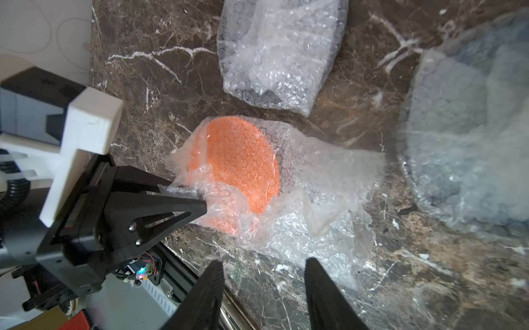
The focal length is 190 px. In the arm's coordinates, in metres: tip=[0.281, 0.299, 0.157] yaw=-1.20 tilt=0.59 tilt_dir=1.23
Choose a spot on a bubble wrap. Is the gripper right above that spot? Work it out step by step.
Bubble wrap: pixel (278, 38)
Where the gripper would land: (318, 199)
Offset right in the image: about -0.038 m
Offset up in the image: about 0.162 m
Image right, in the arm's axes = (cos(yaw), sin(yaw)) = (cos(-1.20), sin(-1.20)) = (0.362, -0.932)
Image up, in the arm's axes = (-sin(yaw), cos(yaw)) = (0.932, 0.362)
Move = offset right * image right + offset up * image up = -0.038 * (0.362, -0.932) + 0.162 * (0.932, 0.362) = (0.137, 0.094) m
Goal = tip + move = (0.281, 0.299) + (0.137, 0.094) = (0.418, 0.393) m
Length of the move = sqrt(0.137^2 + 0.094^2) = 0.166 m
Lined up (within 0.02 m)? 0.166 >= 0.02, so no
